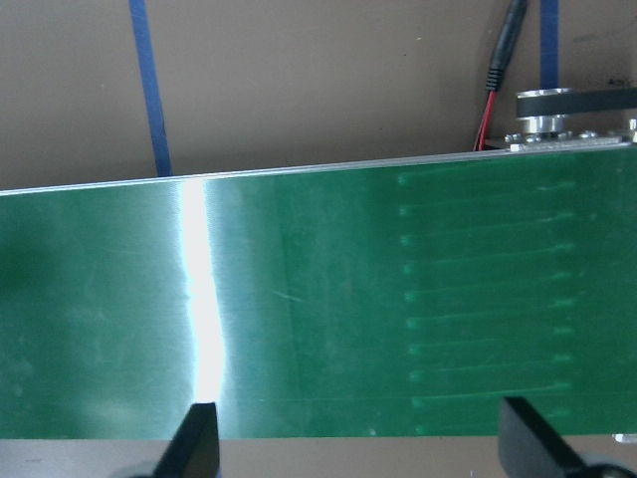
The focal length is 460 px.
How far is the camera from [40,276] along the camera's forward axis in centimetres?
25.7

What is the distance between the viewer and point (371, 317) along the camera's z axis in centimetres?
24.0

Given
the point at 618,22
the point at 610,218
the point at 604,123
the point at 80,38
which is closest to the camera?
the point at 610,218

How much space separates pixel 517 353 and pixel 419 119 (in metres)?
0.14

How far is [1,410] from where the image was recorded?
277 mm

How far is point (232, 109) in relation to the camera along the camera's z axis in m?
0.29

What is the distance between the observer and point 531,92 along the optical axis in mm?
232

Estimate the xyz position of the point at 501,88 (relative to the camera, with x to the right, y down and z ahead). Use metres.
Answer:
(0.106, -0.089, 0.273)

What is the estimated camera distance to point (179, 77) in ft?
0.95

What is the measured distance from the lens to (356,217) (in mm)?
230

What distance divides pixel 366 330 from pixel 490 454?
0.17 m

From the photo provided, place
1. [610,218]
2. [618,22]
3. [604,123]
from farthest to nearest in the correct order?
[618,22], [604,123], [610,218]

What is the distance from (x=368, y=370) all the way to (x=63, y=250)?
179mm

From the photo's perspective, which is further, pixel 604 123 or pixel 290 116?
pixel 290 116

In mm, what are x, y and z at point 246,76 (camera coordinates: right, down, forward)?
(-47, -101, 287)

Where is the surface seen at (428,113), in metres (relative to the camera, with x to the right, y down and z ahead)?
(0.065, -0.076, 0.281)

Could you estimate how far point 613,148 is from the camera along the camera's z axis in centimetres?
20.9

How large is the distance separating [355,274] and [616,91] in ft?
0.50

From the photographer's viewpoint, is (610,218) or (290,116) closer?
(610,218)

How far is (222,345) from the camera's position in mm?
253

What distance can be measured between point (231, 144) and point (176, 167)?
1.60 inches

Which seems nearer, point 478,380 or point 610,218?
point 610,218

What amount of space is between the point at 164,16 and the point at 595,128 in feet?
0.84
